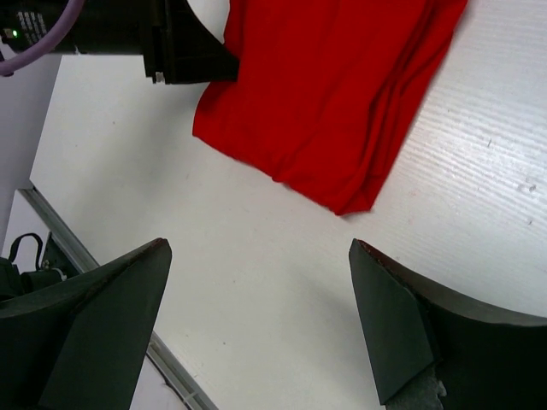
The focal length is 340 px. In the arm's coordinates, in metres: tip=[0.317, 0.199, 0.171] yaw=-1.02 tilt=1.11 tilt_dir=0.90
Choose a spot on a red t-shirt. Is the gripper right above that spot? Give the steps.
Red t-shirt: pixel (325, 102)
Where the gripper would land: (374, 247)
Gap right in the image ≈ -0.028 m
Gap up in the image ≈ 0.121 m
Image right, in the arm's axes = (cos(yaw), sin(yaw)) = (cos(-1.02), sin(-1.02)) = (0.523, -0.852)
Image up, in the arm's axes = (-sin(yaw), cos(yaw)) = (0.852, 0.523)
Move = gap right * image right + gap up * image up = -0.028 * (0.523, -0.852) + 0.121 * (0.852, 0.523) = (0.088, 0.087) m
Goal = tip + move = (0.317, 0.199) + (0.088, 0.087) = (0.405, 0.286) m
Length of the move = sqrt(0.088^2 + 0.087^2) = 0.124 m
Lined up (within 0.02 m)? 0.124 >= 0.02, so no
